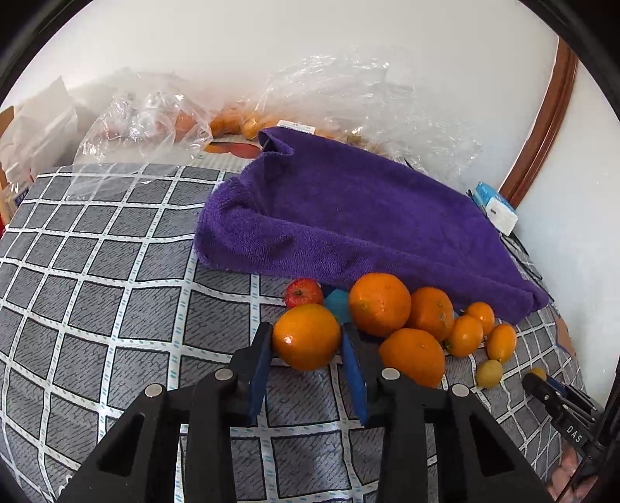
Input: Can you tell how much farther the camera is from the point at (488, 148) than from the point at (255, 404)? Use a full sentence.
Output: Depth-wise, the point at (488, 148) exceeds the point at (255, 404) by 0.350 m.
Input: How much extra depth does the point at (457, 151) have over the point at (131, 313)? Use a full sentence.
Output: Seen from the camera, the point at (457, 151) lies further off than the point at (131, 313) by about 0.235 m.
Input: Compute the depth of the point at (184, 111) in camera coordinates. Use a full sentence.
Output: The distance between the lens and the point at (184, 111) is 0.214 m.
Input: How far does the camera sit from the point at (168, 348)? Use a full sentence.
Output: The image puts the point at (168, 348) at a depth of 0.100 m.
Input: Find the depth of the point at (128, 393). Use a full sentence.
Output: The estimated depth of the point at (128, 393) from the camera is 0.079 m.
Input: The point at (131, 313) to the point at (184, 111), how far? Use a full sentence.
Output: The estimated distance from the point at (184, 111) to the point at (131, 313) is 0.247 m.
